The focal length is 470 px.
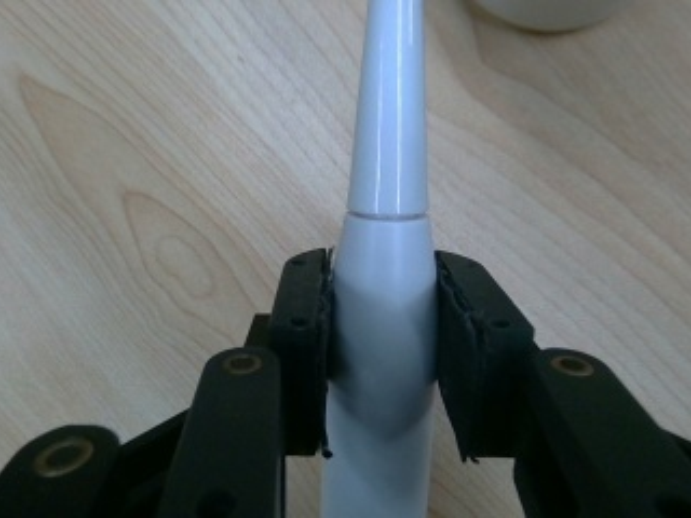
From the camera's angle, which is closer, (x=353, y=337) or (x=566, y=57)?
(x=353, y=337)

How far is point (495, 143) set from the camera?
154mm

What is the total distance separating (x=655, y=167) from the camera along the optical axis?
15.1cm

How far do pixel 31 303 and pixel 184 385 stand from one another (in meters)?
0.059

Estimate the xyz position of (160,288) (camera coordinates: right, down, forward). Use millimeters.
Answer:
(-61, 10, 154)

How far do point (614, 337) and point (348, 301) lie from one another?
105 millimetres

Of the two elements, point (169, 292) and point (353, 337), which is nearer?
point (353, 337)

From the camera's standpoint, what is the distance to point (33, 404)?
15.3cm

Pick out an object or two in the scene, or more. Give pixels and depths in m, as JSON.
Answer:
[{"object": "toothbrush", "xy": [385, 162], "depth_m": 0.083}]

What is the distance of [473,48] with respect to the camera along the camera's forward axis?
0.512ft

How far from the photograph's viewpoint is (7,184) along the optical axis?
0.521 ft

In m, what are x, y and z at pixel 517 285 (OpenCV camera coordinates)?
(0.055, 0.009, 0.150)

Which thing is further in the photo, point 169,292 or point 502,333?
point 169,292

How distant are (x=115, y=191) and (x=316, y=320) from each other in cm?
11.3

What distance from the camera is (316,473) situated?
0.149 m

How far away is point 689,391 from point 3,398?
221 millimetres

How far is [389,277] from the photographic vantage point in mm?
86

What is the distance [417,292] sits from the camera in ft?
0.288
